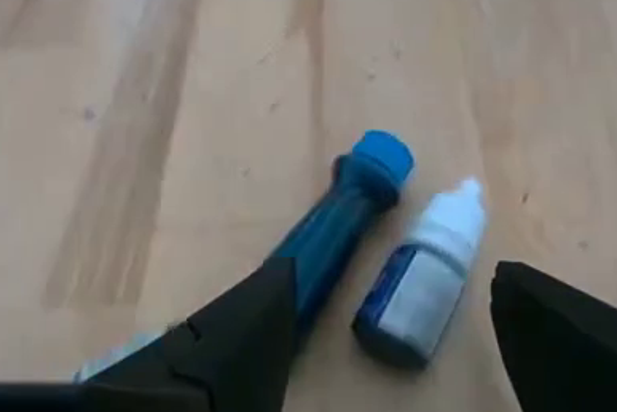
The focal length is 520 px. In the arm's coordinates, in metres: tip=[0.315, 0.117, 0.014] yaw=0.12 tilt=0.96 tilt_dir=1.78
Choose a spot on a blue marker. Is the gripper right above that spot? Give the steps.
Blue marker: pixel (343, 213)
Where the gripper would land: (395, 295)
Gap right in the picture ~ -0.013 m
Gap up in the picture ~ 0.025 m
Picture right, in the arm's axes = (cos(yaw), sin(yaw)) = (cos(0.12), sin(0.12)) = (0.993, 0.120)
Picture up, in the arm's axes = (-sin(yaw), cos(yaw)) = (-0.120, 0.993)
Move = gap right * picture right + gap up * picture up = -0.013 * (0.993, 0.120) + 0.025 * (-0.120, 0.993) = (-0.016, 0.023) m
New position = tip + move = (0.315, 0.117) + (-0.016, 0.023) = (0.299, 0.140) m
Length of the move = sqrt((-0.016)**2 + 0.023**2) = 0.028 m
Lined up (within 0.02 m)? 0.028 >= 0.02, so no
